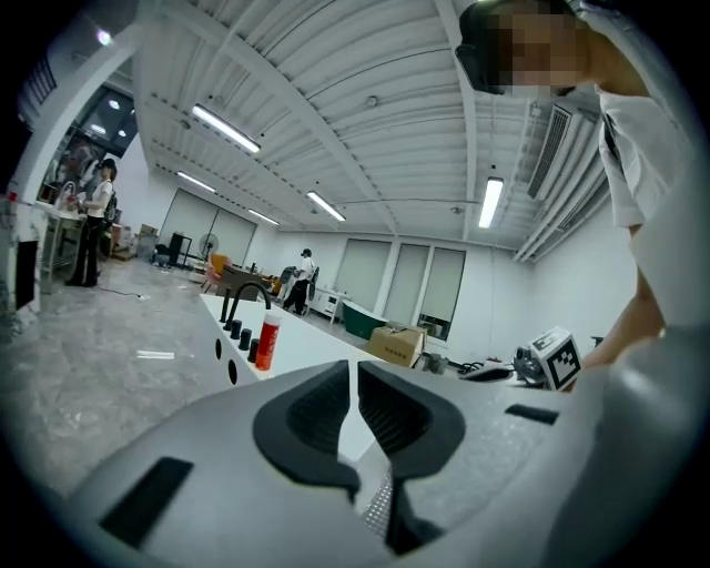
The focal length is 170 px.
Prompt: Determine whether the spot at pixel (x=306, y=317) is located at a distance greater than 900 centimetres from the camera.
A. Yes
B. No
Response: B.

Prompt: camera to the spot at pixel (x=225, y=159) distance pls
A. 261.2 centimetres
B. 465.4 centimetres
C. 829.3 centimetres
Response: A.

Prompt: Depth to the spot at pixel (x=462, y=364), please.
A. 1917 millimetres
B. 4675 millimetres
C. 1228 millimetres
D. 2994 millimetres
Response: D.

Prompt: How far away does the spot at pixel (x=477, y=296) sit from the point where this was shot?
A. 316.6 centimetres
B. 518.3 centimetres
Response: A.

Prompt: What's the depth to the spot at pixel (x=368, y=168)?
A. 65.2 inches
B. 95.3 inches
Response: B.

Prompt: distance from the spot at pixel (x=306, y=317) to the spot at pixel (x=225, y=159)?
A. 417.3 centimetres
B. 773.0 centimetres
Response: A.

